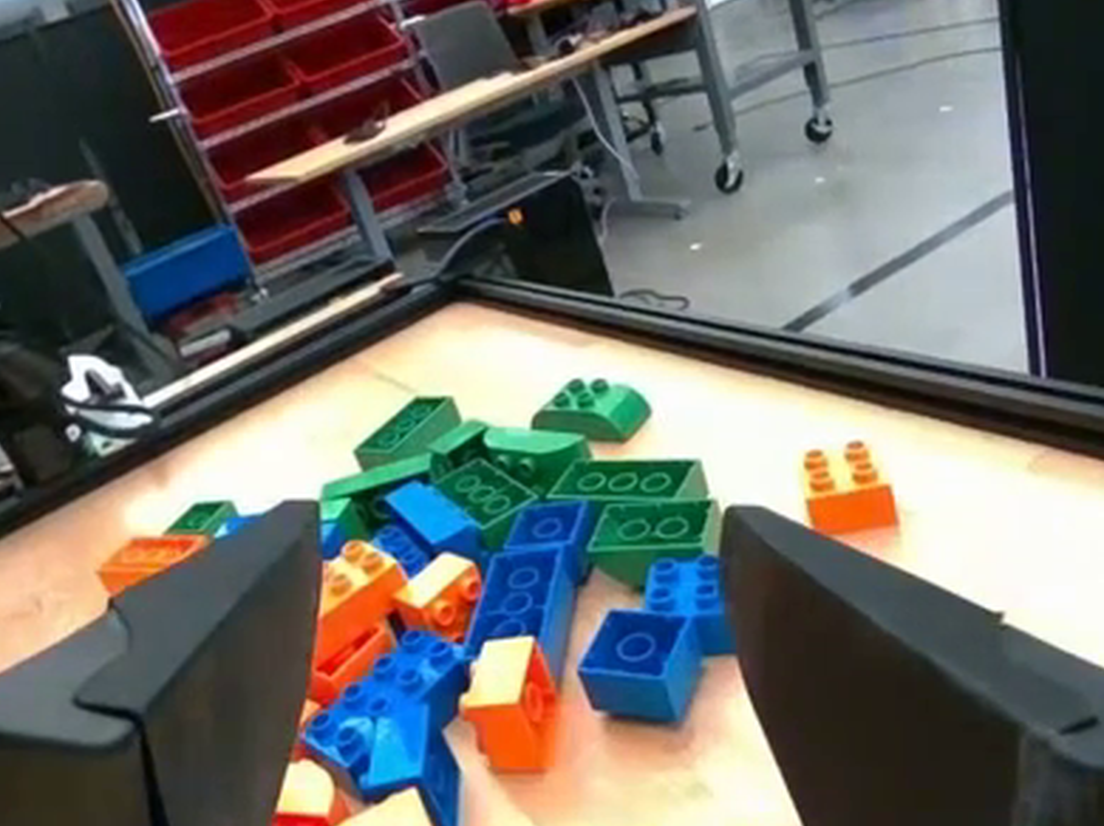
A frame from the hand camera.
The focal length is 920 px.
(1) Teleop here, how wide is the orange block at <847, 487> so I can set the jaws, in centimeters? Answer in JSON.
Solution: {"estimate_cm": 3.0}
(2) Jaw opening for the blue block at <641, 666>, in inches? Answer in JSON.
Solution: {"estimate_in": 1.5}
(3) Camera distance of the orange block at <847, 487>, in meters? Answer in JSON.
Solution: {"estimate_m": 0.359}
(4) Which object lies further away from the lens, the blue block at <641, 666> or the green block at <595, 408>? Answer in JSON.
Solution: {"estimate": "green block"}
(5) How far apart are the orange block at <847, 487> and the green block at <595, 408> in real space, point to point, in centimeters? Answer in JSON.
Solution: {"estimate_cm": 16.1}
